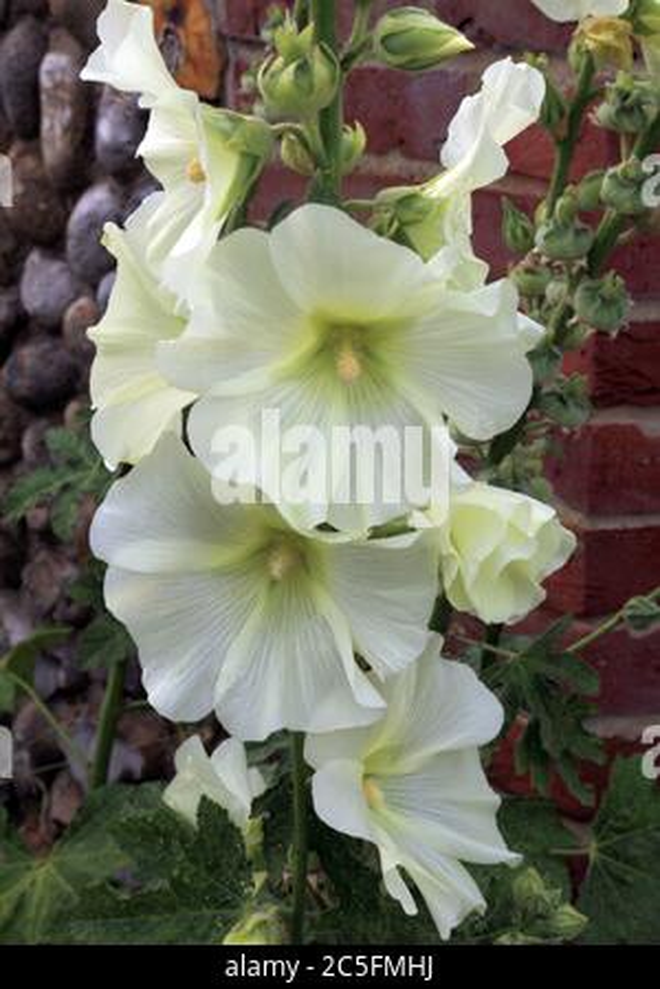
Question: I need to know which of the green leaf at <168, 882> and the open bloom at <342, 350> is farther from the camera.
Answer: The green leaf.

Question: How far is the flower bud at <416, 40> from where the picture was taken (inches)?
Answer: About 22.9 inches.

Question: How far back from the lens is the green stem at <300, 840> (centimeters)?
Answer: About 62.7 centimeters.

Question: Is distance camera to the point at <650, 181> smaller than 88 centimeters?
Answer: Yes.

